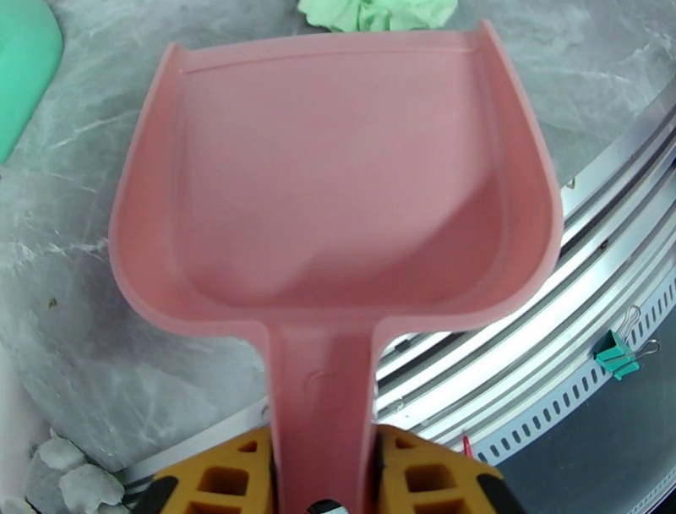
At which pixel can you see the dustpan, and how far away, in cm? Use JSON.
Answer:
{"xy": [338, 187], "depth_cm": 11.9}

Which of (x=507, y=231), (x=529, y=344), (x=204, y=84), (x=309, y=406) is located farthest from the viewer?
(x=529, y=344)

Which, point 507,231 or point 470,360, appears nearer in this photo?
point 507,231

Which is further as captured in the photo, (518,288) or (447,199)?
(447,199)

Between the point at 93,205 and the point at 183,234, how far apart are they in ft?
0.627

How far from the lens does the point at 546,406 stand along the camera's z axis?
0.766 feet

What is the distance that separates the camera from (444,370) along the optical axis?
23.9 cm

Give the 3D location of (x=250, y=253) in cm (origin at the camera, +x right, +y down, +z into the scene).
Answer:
(-2.6, -0.4, 11.7)

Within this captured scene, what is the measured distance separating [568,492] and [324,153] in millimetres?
413

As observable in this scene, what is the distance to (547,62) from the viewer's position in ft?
0.614

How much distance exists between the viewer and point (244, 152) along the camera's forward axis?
123 mm

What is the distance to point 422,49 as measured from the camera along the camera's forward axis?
12.4 cm

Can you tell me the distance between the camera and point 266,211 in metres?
0.119

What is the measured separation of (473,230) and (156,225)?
0.108 metres

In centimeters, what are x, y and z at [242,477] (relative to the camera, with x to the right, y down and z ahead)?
(-2.0, 4.8, 6.9)

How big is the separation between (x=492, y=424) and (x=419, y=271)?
20.8 cm

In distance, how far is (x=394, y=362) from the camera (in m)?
0.243

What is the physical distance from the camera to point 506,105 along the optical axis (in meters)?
0.103
